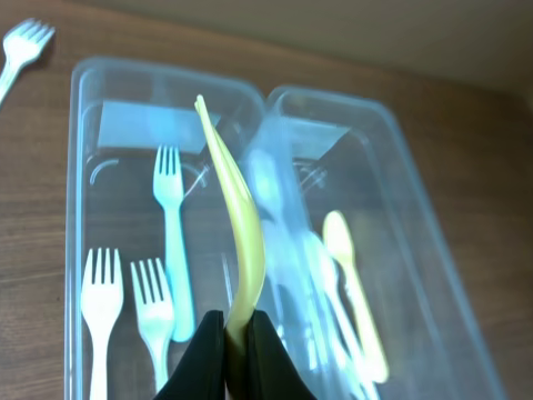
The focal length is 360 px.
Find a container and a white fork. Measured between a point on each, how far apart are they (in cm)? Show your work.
Container: pixel (317, 145), depth ≈ 36.2 cm
White fork: pixel (156, 311), depth ≈ 26.0 cm
Gap in the image plane ≈ 19.4 cm
Depth gap = 36.2 - 26.0 = 10.2 cm
Total distance = √(gap in the image plane² + depth gap²) = √(19.4² + 10.2²) = 21.9 cm
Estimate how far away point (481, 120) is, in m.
0.610
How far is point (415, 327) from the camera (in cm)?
36.7
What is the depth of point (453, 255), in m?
0.437
